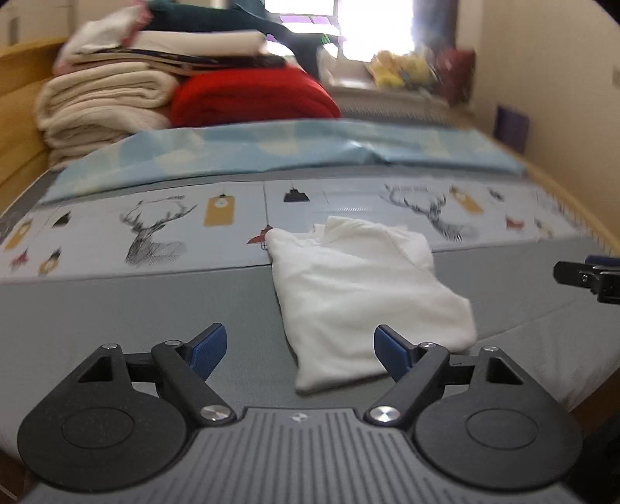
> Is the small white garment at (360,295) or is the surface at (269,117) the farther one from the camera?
the surface at (269,117)
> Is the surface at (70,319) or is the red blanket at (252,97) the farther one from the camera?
the red blanket at (252,97)
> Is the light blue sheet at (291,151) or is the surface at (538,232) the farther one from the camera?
the light blue sheet at (291,151)
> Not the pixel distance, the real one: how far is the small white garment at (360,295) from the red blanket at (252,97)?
28.9 inches
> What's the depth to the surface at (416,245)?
16.4 inches
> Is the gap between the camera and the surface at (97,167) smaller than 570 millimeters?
nope
